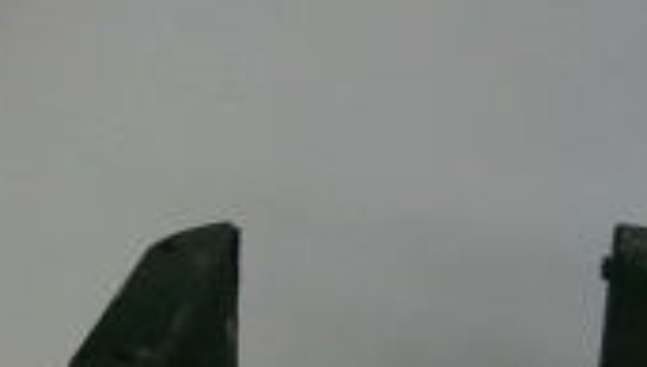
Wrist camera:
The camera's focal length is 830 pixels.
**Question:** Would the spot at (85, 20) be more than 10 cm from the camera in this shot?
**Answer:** Yes

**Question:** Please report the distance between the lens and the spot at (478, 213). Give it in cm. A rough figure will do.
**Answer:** 20 cm

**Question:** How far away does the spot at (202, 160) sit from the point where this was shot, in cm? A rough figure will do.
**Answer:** 23 cm

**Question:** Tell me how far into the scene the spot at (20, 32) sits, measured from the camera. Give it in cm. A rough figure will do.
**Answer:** 28 cm

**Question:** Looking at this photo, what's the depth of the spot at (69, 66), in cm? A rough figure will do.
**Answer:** 26 cm

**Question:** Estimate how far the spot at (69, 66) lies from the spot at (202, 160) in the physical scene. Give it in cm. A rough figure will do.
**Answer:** 6 cm

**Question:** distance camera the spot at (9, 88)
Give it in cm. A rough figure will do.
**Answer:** 26 cm

